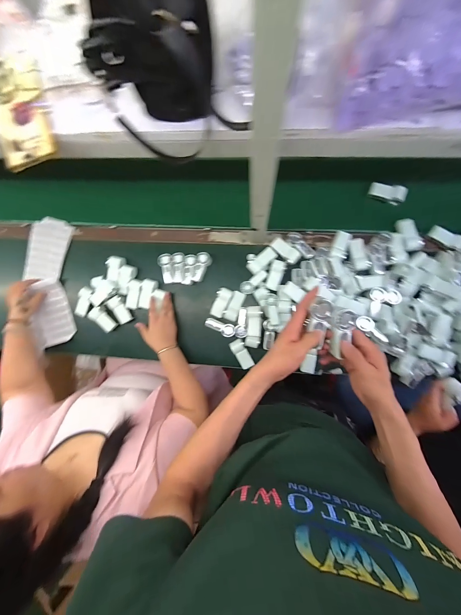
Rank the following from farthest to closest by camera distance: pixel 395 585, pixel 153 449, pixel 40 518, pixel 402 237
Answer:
pixel 402 237 → pixel 153 449 → pixel 40 518 → pixel 395 585

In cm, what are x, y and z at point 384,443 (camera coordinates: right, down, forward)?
(25.9, 22.8, 41.8)

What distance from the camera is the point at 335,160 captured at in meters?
0.834

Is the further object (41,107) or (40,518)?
(40,518)

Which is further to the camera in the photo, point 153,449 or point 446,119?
point 153,449

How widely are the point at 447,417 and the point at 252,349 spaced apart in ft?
1.614

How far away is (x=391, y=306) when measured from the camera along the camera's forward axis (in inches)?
28.75

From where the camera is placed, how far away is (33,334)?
81.1cm

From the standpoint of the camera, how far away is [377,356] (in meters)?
0.421

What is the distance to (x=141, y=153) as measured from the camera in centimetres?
39.0

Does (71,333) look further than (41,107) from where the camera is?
Yes

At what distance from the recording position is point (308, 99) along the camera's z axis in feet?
1.069

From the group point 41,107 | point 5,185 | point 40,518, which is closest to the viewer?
point 41,107

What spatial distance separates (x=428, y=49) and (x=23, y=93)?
0.531 metres

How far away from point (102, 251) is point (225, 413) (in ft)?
2.301

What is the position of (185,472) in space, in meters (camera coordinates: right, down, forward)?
(-0.070, 0.258, 0.389)

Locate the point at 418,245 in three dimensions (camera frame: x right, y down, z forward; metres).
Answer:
(0.530, -0.176, 0.702)

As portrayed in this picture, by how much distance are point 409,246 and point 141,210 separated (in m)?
1.476

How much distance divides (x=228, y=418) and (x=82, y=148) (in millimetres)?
486

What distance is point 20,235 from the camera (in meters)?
0.911

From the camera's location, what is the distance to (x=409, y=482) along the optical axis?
381 mm

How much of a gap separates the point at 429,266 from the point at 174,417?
823 mm

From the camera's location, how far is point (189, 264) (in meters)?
0.774
